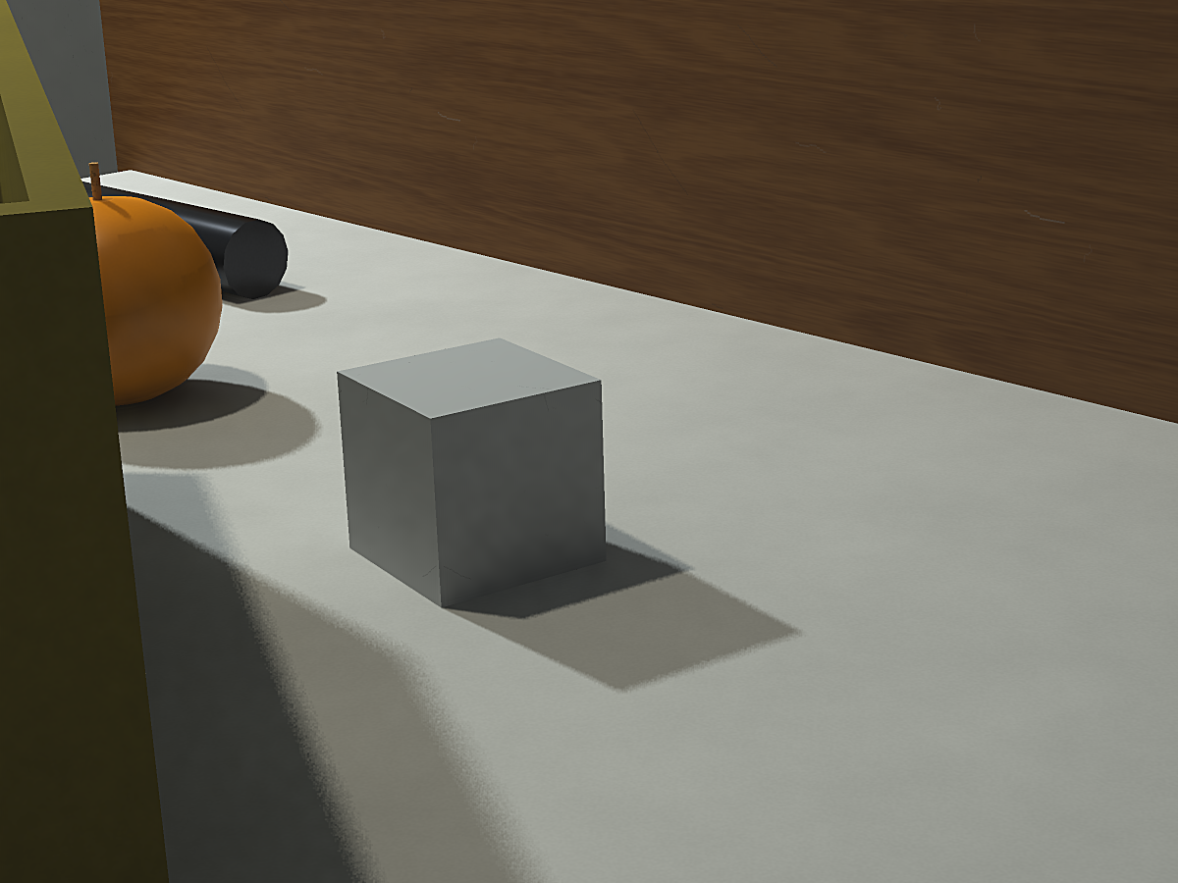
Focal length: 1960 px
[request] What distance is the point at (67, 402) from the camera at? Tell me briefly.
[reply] Maybe 23.4 cm.
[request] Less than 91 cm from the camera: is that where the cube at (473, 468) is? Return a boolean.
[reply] True
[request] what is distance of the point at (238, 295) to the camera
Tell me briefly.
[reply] Roughly 66.5 cm from the viewpoint.
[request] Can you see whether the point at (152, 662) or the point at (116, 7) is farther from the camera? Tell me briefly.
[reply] The point at (116, 7), by depth.
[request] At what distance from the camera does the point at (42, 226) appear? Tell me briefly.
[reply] 22.7 cm or so.
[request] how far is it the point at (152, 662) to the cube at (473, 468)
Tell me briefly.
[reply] approx 7.6 cm
